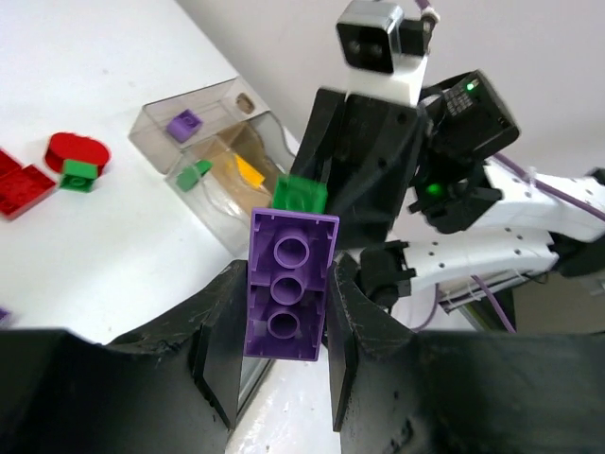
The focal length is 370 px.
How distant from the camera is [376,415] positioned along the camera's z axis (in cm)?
5.9

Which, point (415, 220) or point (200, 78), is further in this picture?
point (415, 220)

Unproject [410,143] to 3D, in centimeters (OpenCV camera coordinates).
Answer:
(7.1, -5.7, 24.3)

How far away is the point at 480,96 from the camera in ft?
0.935

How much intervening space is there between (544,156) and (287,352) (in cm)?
70.5

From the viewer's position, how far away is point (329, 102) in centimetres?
26.7

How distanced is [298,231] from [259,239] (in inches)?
0.60

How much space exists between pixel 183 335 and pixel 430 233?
82.0 centimetres

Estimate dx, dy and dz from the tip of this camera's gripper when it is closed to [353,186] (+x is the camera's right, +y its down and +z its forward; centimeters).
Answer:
(3.9, -4.5, 9.0)

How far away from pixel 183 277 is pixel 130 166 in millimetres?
166

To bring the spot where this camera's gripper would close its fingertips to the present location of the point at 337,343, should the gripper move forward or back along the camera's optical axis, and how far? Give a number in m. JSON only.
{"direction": "back", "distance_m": 0.054}

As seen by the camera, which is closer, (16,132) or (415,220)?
(16,132)

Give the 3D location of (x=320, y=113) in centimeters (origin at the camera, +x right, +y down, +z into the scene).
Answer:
(1.3, -8.4, 26.8)

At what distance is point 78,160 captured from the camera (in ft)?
1.357

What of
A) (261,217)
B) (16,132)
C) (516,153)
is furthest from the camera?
(516,153)

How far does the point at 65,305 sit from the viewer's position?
0.365 m

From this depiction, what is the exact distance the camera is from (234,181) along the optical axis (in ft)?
1.849

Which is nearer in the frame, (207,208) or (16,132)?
(16,132)

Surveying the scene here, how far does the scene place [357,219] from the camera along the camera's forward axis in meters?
0.251

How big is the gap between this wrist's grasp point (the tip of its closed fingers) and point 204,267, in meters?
0.370

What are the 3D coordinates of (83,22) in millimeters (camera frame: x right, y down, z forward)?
(-333, -317, 559)

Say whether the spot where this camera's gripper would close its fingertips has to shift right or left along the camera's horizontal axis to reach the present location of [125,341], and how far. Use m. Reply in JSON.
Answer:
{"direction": "left", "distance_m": 0.027}

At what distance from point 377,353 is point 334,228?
7.6 cm

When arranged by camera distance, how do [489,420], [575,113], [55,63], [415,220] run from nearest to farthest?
[489,420] → [55,63] → [575,113] → [415,220]

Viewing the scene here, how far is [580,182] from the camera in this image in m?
0.428

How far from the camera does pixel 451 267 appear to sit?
0.505 metres

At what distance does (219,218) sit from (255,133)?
17.0 cm
